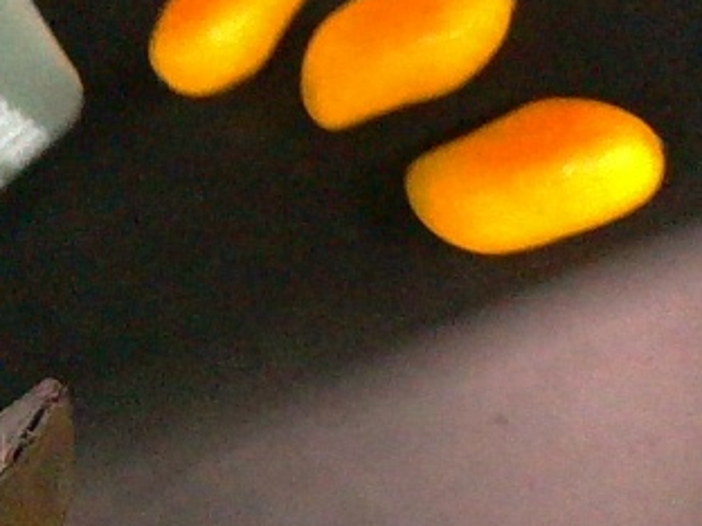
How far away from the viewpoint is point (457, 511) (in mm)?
358

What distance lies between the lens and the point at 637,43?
1.353 feet

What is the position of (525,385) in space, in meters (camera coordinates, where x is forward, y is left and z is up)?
(0.368, -0.071, -0.050)

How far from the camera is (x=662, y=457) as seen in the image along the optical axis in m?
0.341

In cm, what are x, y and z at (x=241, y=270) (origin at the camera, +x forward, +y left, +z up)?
(42.0, 5.1, -0.3)

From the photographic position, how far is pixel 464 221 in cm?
38.2

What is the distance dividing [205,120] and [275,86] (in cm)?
3.9

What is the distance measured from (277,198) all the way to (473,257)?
0.327ft

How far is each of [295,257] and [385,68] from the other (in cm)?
9.6

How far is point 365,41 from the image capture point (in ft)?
1.342

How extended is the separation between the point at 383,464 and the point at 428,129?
15.4cm

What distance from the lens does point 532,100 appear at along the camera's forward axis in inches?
16.24

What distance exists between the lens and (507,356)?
1.226 ft

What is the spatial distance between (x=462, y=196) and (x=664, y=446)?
0.128 m

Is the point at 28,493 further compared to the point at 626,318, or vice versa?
the point at 626,318

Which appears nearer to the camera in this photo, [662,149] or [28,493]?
[28,493]

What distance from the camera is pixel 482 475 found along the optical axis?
1.180ft

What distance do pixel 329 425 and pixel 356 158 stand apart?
0.413 feet

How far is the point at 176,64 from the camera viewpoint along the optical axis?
43.6 centimetres

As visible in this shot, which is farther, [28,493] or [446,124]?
[446,124]

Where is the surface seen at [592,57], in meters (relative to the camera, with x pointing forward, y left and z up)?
(0.415, -0.114, 0.097)
